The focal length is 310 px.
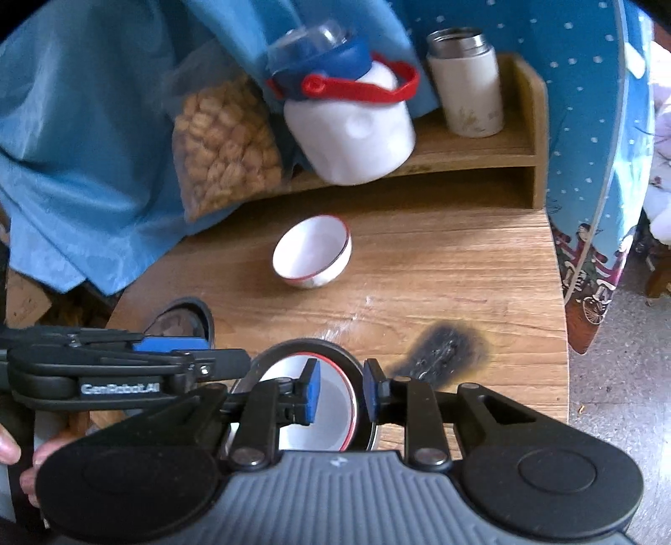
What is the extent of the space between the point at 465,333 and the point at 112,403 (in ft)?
0.799

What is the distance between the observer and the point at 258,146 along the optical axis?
1.044 feet

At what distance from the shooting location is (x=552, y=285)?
22.5 centimetres

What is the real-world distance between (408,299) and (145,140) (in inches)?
18.18

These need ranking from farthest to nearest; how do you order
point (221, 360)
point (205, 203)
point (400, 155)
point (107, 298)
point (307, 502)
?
1. point (107, 298)
2. point (205, 203)
3. point (400, 155)
4. point (221, 360)
5. point (307, 502)

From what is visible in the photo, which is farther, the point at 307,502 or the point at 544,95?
the point at 544,95

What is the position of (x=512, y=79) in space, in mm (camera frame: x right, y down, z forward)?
(179, -219, 228)

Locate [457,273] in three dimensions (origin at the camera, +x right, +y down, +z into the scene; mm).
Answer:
(110, -15, 272)

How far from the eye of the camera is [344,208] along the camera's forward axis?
0.391 m

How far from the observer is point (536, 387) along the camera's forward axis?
0.188 meters

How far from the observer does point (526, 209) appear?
27.9 cm

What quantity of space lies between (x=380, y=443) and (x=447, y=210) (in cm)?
24.8

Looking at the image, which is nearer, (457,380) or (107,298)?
(457,380)

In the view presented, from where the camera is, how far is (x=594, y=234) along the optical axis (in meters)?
0.337

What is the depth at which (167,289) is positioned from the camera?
459 millimetres

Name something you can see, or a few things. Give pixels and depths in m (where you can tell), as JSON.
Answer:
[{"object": "white flask", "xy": [466, 84], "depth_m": 0.222}, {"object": "white jug", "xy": [348, 134], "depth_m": 0.238}, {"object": "white plate", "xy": [331, 432]}, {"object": "wooden shelf", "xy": [482, 155], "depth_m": 0.250}]

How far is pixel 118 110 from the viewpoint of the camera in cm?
30.7

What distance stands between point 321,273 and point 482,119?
22.2 centimetres
